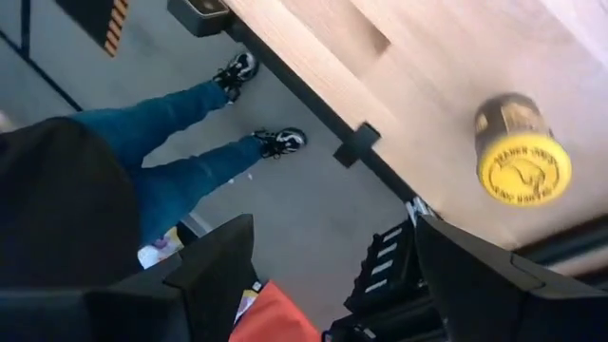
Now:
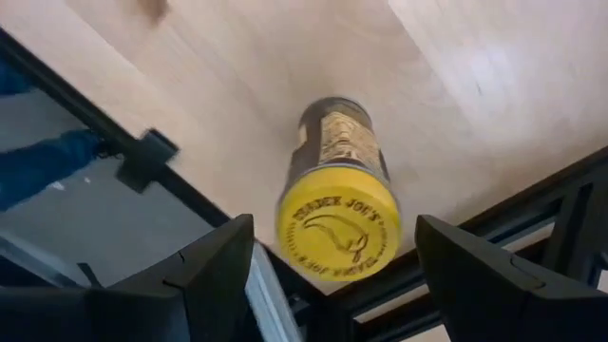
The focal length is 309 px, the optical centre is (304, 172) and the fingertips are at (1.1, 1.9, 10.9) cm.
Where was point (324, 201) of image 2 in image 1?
[515, 150]
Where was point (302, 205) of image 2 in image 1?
[500, 153]
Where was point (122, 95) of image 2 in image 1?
[348, 101]
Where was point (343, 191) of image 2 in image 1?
[529, 143]
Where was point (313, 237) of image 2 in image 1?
[506, 174]
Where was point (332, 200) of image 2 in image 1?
[521, 150]
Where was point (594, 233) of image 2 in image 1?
out of view
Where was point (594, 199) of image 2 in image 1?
out of view
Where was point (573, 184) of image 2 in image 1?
out of view
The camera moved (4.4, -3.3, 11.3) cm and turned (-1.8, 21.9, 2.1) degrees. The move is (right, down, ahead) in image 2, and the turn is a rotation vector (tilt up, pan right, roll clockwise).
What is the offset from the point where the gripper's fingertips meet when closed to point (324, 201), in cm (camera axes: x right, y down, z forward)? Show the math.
In image 1: (515, 150)
Lens distortion: small
Without the rotation = (515, 150) rotated by (1.8, -21.9, -2.1) degrees = (372, 140)
Shift in y = 140 - 201 = -61 px
Pixels from centre = 140 - 172 = -32 px
Depth = (focal length * move down - pixels from centre * move ahead) / shift = (309 * (-3.3) - (-32) * 11.3) / (-61) = (-1019.7 - (-361.6)) / (-61) = -658.1 / (-61) = 10.8 cm
Right of the camera = (x - centre x) * depth / focal length = (324 - 304) * 10.8 / 309 = 0.7 cm
Down from the camera = (y - centre y) * depth / focal length = (201 - 172) * 10.8 / 309 = 1.0 cm
From the fingertips = (right, down, depth) - fingertips = (0.7, 1.0, 10.8) - (1.1, 1.9, 10.9) = (-0.4, -0.9, -0.1) cm
Between the fingers? yes
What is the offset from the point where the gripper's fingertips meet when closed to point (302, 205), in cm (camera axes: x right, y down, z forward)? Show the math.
In image 1: (500, 153)
Lens distortion: small
Without the rotation = (500, 153) rotated by (1.8, -21.9, -2.1) degrees = (361, 142)
Shift in y = 142 - 205 = -63 px
Pixels from centre = 142 - 172 = -30 px
Depth = (focal length * move down - pixels from centre * move ahead) / shift = (309 * (-3.3) - (-30) * 11.3) / (-63) = (-1019.7 - (-339)) / (-63) = -680.7 / (-63) = 10.8 cm
Right of the camera = (x - centre x) * depth / focal length = (302 - 304) * 10.8 / 309 = -0.1 cm
Down from the camera = (y - centre y) * depth / focal length = (205 - 172) * 10.8 / 309 = 1.2 cm
From the fingertips = (right, down, depth) - fingertips = (-0.1, 1.2, 10.8) - (1.1, 1.9, 10.9) = (-1.2, -0.7, -0.1) cm
Between the fingers? yes
